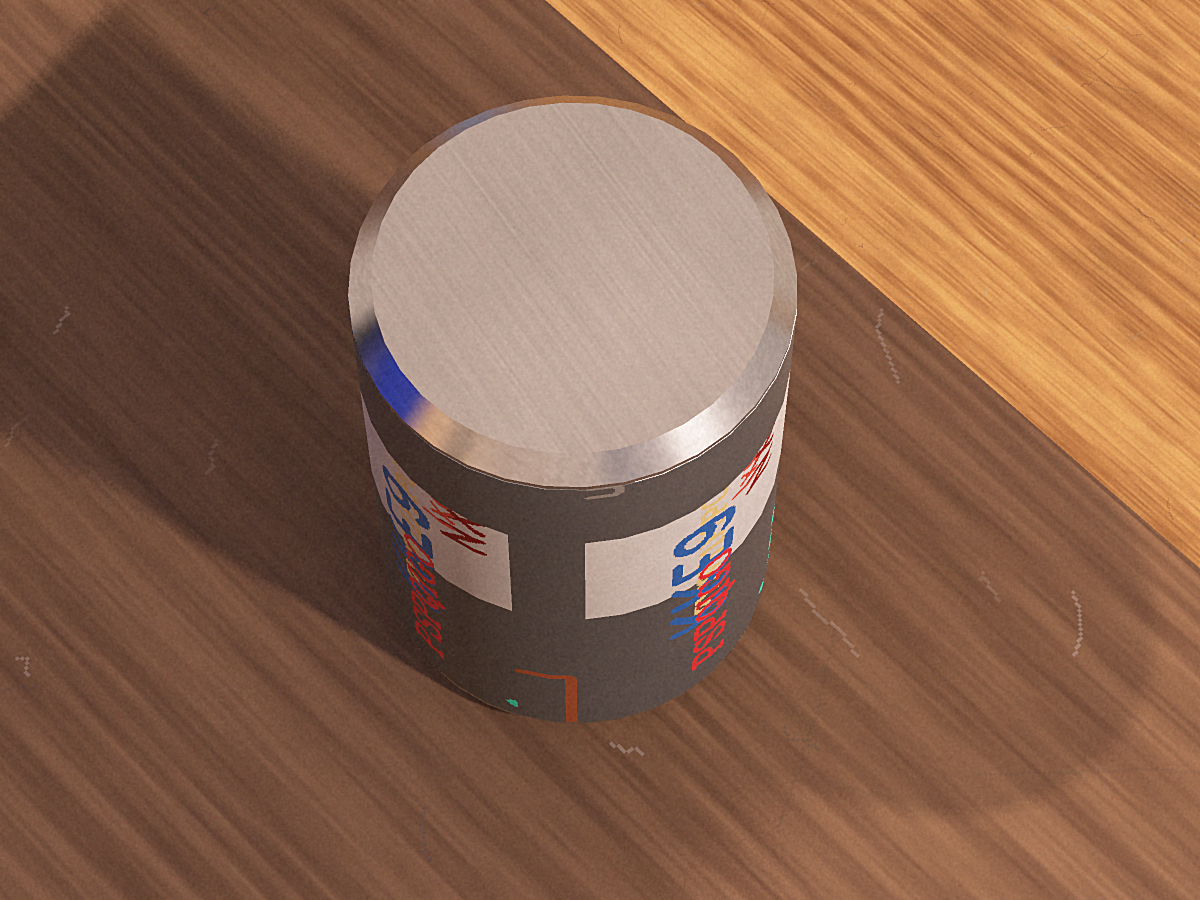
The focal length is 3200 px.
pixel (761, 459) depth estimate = 0.54 m
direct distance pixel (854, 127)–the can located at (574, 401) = 1.10 m
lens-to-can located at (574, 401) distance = 0.51 m
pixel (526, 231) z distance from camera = 0.53 m
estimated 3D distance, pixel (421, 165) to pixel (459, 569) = 0.07 m
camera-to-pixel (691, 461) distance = 0.51 m
